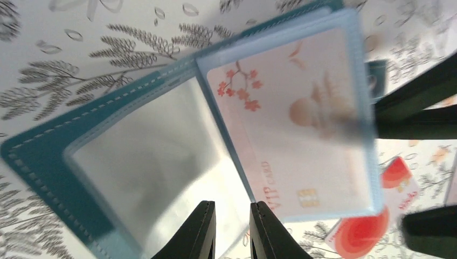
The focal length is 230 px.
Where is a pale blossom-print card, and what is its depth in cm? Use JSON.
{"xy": [283, 90], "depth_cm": 9.4}
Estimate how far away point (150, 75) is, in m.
0.102
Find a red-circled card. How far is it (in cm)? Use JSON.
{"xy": [356, 234], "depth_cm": 18.2}
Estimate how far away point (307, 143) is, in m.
0.102
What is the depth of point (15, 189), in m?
0.098
